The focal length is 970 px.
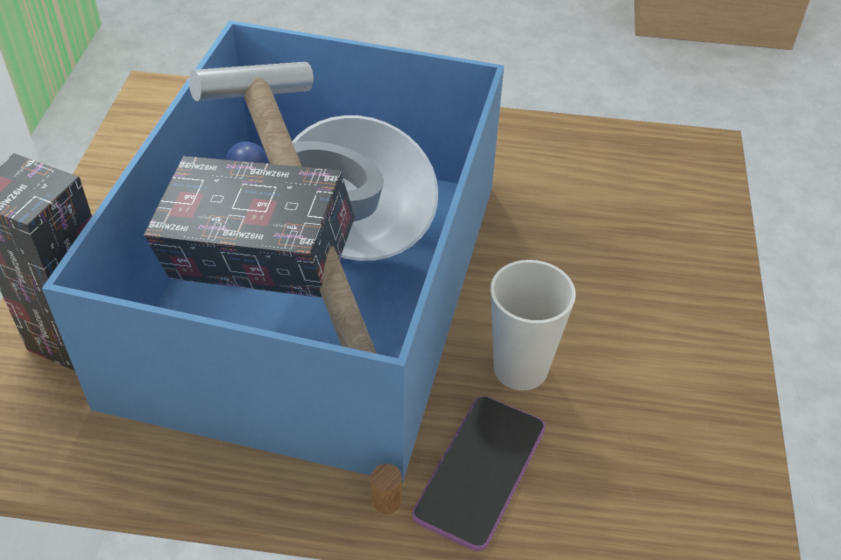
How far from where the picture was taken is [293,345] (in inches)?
29.43

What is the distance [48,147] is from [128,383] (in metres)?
1.951

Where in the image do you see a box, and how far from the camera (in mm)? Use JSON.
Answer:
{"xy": [250, 224], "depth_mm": 806}

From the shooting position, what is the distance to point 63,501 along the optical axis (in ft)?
2.751

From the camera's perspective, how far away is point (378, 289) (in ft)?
3.305

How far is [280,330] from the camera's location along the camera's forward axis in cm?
96.8

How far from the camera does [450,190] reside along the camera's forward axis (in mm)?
1112

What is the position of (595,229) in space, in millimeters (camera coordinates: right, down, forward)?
(194, -56, 1078)

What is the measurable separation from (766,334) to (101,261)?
0.647 meters

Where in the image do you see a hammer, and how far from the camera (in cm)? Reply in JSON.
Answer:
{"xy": [284, 154], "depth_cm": 84.4}

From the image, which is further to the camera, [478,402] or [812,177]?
[812,177]

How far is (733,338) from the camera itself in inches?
38.45

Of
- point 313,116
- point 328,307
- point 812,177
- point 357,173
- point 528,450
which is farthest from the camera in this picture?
point 812,177

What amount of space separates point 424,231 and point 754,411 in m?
0.359

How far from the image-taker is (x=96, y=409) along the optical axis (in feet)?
2.948

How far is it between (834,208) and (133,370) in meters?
2.137

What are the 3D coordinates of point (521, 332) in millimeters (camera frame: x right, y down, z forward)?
(89, 46, 851)

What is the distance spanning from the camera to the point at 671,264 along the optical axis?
104.4 cm

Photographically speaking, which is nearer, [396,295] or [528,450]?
[528,450]
